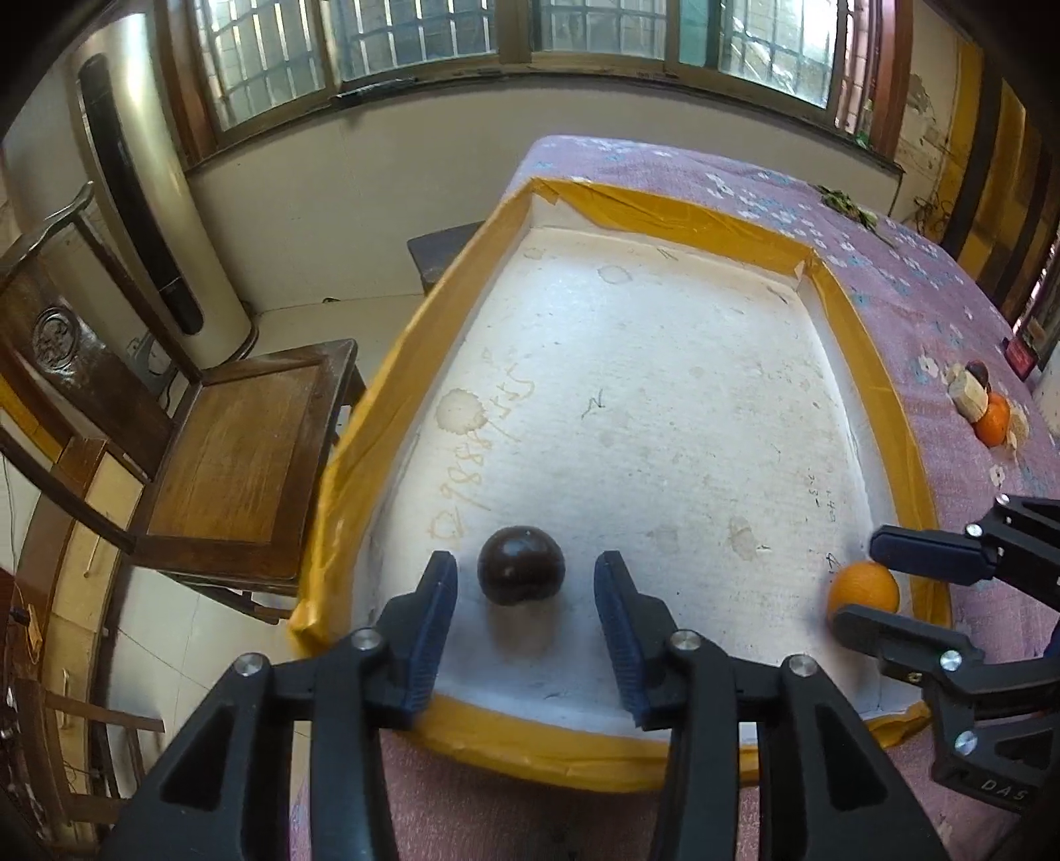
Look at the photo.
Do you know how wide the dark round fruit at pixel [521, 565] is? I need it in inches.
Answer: 1.0 in
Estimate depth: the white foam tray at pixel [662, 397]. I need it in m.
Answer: 0.182 m
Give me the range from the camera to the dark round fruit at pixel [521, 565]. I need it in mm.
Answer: 114 mm
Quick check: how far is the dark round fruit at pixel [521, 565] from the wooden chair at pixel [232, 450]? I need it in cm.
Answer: 63.1 cm
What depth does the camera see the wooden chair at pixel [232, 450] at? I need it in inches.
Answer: 21.0 in
